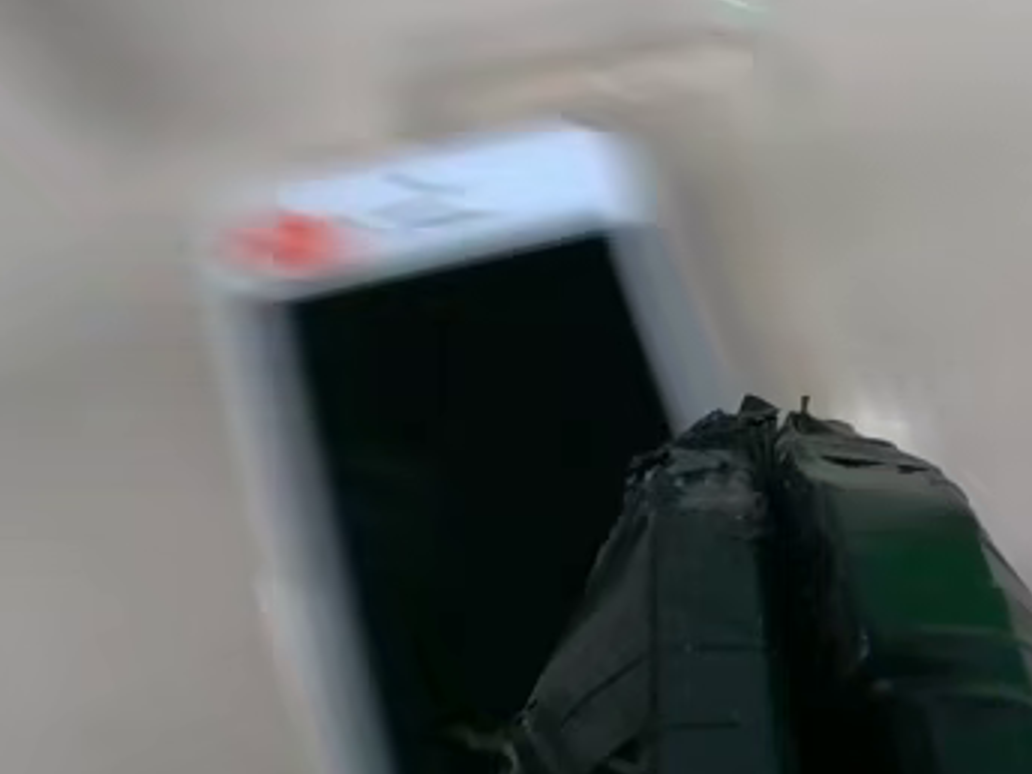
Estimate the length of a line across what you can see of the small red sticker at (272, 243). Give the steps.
Real size ~ 1.5 cm
Opposite edges: (229, 243), (343, 243)
Size in the image = 343 - 229 = 114 px
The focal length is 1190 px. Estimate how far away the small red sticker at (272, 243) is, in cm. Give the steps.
Distance = focal length * real size / size in the image = 1190 * 1.5 / 114 = 15.7 cm
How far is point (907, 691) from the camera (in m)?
0.061
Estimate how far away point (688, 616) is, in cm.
6.4
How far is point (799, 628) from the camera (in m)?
0.069
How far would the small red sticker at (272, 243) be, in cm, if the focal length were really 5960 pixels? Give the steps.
Distance = focal length * real size / size in the image = 5960 * 1.5 / 114 = 78.4 cm
